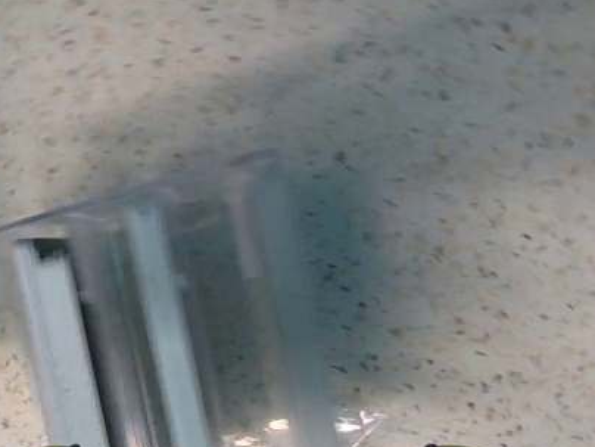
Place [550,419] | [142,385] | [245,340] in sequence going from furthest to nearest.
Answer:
[245,340] → [550,419] → [142,385]

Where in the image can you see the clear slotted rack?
[183,385]

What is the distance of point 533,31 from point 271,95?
0.078 metres

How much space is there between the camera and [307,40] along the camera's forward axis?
0.188m

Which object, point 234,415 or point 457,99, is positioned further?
point 234,415

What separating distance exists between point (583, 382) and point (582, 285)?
2.9 cm

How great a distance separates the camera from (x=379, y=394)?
7.36 inches

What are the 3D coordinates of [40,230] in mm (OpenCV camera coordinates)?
(-71, 2, 154)

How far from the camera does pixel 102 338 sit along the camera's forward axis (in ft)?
0.504

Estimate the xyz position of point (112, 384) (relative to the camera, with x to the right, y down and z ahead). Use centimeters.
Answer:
(-5.1, 4.5, 15.4)

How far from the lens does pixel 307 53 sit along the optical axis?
188mm

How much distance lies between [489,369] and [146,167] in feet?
0.431

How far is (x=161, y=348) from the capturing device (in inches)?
5.49

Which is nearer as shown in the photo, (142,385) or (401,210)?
(142,385)

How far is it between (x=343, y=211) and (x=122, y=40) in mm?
99

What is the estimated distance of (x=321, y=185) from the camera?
0.188 m

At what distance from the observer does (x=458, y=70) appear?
6.99 inches

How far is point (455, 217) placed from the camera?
179 mm
